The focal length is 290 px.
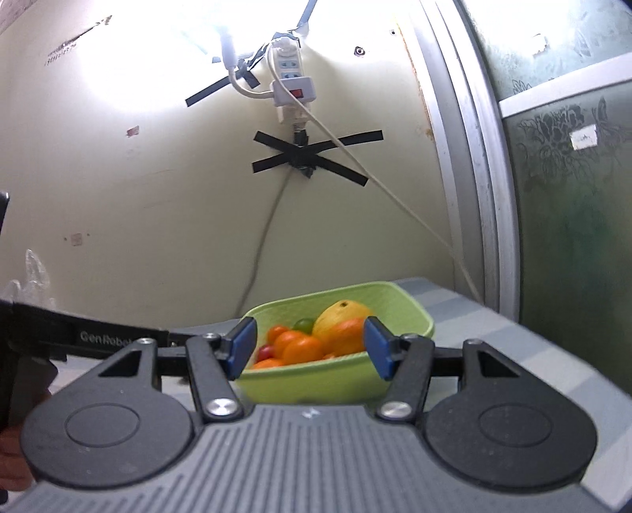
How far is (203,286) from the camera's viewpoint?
1.652 ft

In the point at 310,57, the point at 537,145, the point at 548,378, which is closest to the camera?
the point at 548,378

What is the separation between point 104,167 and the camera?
1.501ft

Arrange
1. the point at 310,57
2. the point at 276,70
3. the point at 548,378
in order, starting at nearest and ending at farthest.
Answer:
1. the point at 548,378
2. the point at 276,70
3. the point at 310,57

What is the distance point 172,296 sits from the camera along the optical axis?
50.3 centimetres

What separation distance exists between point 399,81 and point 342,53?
0.118 m

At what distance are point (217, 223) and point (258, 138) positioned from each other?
0.161 metres

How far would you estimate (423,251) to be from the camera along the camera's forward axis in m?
0.513

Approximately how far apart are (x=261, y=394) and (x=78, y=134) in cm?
63.0

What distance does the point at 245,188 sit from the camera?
48.1cm

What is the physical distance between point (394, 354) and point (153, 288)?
20.51 inches

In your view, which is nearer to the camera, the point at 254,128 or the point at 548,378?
the point at 548,378

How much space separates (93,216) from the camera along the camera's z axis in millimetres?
470

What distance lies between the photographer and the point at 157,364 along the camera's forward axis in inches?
2.92

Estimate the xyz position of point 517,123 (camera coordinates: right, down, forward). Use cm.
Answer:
(26.0, -16.3, 27.4)

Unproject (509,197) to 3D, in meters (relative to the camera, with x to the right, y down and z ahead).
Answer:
(0.263, -0.074, 0.320)

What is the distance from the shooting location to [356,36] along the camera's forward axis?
1.459 feet

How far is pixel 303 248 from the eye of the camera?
0.502 meters

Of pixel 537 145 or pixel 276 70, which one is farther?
pixel 276 70

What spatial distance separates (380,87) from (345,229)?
27.3 cm

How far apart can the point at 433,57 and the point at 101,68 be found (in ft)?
2.236

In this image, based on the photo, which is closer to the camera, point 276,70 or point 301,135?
point 276,70

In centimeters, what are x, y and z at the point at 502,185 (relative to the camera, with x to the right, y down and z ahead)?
(25.9, -9.3, 32.8)
